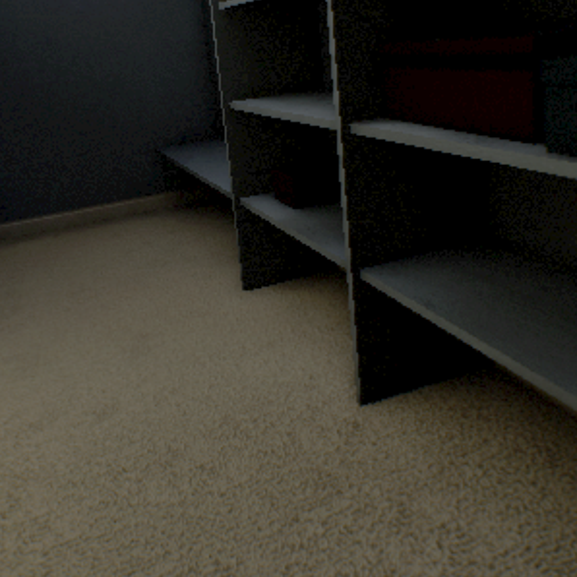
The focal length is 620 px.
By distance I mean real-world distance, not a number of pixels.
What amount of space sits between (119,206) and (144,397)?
172 centimetres

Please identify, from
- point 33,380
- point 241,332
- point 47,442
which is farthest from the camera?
point 241,332

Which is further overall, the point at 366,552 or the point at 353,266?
the point at 353,266

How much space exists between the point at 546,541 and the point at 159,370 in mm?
923

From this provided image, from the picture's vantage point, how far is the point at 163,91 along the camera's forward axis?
2931 mm

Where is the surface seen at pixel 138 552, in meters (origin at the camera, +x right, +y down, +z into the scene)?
(-0.26, 0.43, 1.12)

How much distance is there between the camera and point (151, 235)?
8.95 ft

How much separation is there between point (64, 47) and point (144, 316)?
152 cm

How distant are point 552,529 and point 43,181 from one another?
8.19 feet

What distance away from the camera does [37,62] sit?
2637mm

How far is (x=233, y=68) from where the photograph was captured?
181 cm

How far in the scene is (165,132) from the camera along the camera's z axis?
3.01 metres

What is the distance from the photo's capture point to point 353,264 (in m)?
1.34

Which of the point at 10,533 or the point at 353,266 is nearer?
the point at 10,533

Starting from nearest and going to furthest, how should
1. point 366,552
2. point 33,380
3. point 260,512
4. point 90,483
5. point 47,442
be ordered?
1. point 366,552
2. point 260,512
3. point 90,483
4. point 47,442
5. point 33,380

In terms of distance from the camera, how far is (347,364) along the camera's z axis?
1625 mm

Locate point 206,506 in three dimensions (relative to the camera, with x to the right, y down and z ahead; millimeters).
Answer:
(-159, 381, 1208)

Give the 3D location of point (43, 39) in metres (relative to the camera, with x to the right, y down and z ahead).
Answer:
(-1.14, -1.15, 2.61)

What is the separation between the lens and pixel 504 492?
1213mm

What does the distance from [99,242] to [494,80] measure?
210 centimetres

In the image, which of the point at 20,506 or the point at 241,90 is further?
the point at 241,90

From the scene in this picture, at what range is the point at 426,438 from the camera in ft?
4.45

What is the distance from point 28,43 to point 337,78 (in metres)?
2.05
